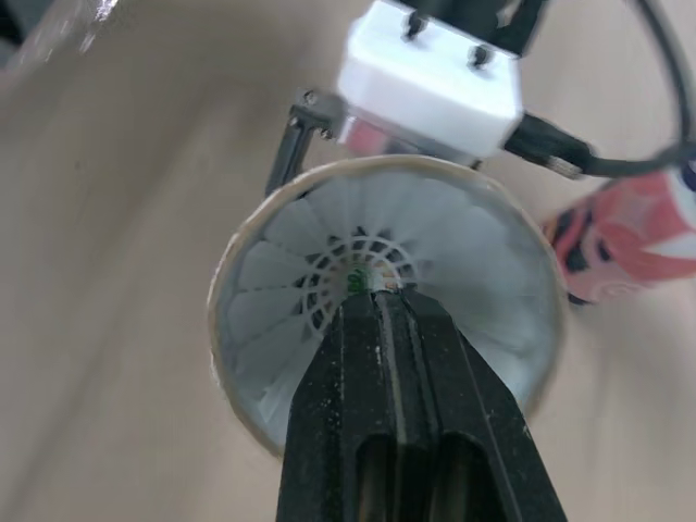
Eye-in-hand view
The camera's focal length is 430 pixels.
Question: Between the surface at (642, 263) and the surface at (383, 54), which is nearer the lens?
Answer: The surface at (383, 54)

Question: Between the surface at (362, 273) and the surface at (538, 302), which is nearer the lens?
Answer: The surface at (538, 302)

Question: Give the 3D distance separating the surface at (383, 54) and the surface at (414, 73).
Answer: Around 0.008 meters

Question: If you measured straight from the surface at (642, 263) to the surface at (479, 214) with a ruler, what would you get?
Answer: Around 0.171 meters

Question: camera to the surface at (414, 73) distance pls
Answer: Around 0.092 meters

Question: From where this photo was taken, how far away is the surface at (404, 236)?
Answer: Around 0.109 meters

